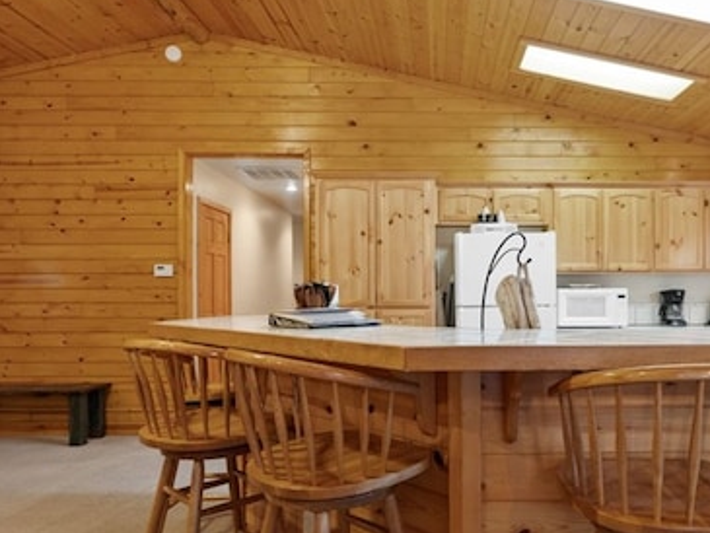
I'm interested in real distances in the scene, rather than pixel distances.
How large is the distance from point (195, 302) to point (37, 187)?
1576 mm

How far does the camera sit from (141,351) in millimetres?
1898

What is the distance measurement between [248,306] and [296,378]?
238 inches

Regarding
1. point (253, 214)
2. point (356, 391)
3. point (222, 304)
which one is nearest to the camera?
point (356, 391)

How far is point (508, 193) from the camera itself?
4.59 m

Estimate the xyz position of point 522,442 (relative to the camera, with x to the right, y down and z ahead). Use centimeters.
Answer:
(43, 45, 139)

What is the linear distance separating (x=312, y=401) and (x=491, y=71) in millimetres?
3410

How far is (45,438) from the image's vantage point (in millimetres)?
5043

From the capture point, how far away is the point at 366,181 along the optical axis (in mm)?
4642

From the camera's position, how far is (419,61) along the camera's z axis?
4.66m

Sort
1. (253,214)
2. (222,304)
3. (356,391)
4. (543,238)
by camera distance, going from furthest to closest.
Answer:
(253,214) → (222,304) → (543,238) → (356,391)

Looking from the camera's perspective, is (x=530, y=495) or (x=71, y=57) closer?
(x=530, y=495)

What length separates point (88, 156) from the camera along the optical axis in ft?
17.5

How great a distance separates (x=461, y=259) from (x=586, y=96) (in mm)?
1669

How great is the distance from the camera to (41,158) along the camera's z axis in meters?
5.38

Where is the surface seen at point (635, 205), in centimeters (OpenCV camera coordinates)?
(226, -50, 438)

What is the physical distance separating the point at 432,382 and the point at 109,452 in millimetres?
3824

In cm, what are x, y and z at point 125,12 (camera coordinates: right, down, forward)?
(-165, -186, 483)

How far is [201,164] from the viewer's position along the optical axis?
572 cm

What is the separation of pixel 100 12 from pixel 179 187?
4.36 feet

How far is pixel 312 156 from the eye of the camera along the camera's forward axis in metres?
5.08

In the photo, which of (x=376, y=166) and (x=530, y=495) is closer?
(x=530, y=495)
